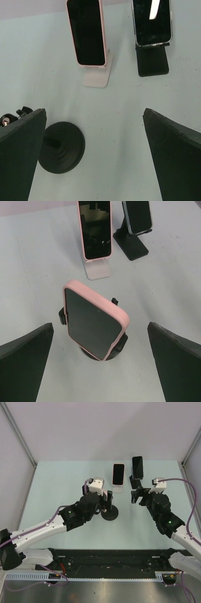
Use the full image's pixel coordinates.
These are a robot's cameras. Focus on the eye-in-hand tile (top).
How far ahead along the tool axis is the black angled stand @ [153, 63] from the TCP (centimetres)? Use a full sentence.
In the pointing direction, the distance still to close between the jaws and the black angled stand @ [153, 63] is 24.7 cm.
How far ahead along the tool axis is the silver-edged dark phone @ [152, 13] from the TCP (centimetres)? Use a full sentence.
In the pointing direction, the distance still to close between the jaws and the silver-edged dark phone @ [152, 13] is 26.9 cm.
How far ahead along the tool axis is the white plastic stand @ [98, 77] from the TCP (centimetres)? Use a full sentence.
In the pointing direction, the distance still to close between the jaws and the white plastic stand @ [98, 77] is 23.5 cm.
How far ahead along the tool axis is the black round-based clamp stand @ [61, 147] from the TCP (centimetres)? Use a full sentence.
In the pointing direction, the distance still to close between the jaws and the black round-based clamp stand @ [61, 147] is 6.8 cm.
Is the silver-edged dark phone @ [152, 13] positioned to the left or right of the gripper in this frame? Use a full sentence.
Aligning the TCP with the silver-edged dark phone @ [152, 13] requires a shift to the right.
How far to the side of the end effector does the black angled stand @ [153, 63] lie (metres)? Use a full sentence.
The left/right gap between the gripper fingers and the black angled stand @ [153, 63] measures 0.141 m right.
